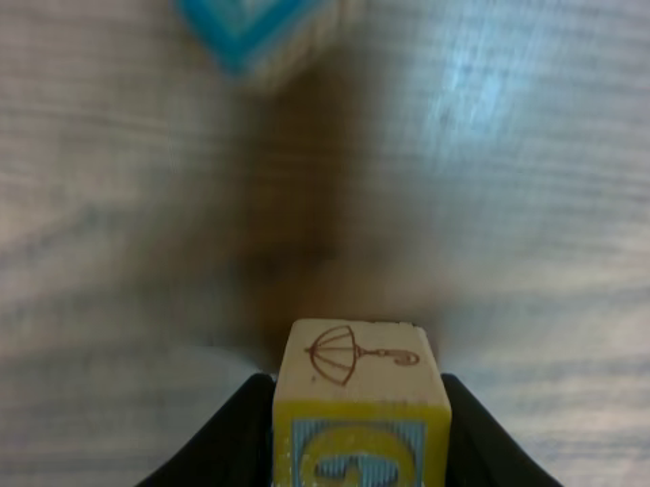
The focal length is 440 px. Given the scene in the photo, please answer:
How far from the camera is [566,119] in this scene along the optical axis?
0.288 feet

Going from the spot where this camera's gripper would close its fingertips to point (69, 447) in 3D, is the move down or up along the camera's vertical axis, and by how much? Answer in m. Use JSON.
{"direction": "down", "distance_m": 0.018}

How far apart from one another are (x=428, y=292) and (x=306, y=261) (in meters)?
0.03

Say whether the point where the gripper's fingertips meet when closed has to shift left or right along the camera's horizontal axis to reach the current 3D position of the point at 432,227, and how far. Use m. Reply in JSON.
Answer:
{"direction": "right", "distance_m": 0.020}

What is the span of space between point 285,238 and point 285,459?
0.04m

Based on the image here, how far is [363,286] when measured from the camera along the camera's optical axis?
0.323ft

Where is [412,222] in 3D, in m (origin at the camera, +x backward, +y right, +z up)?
(-0.095, 0.019, 0.005)

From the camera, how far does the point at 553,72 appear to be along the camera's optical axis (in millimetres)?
86

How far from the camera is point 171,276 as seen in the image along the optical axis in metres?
0.10

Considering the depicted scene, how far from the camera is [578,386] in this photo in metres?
0.10

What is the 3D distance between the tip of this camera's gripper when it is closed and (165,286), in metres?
0.05

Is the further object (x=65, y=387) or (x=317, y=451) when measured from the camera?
(x=65, y=387)

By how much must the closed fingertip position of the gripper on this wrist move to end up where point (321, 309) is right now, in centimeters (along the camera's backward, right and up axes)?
(-0.5, -0.4, 1.9)

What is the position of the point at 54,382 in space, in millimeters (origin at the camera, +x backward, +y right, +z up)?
(-109, -66, -34)

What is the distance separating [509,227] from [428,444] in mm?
48

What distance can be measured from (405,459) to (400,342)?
0.02 metres

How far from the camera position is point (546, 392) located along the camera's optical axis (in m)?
0.10

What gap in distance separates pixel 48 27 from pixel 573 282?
12.2 cm

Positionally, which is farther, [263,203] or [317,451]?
[263,203]

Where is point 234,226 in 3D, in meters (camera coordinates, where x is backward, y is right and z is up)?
(-0.096, -0.019, 0.004)

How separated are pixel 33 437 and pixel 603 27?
16.0 cm

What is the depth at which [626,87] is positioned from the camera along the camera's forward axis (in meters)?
0.09

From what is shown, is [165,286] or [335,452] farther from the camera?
[165,286]

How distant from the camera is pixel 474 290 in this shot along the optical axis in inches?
3.85

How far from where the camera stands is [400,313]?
100 mm
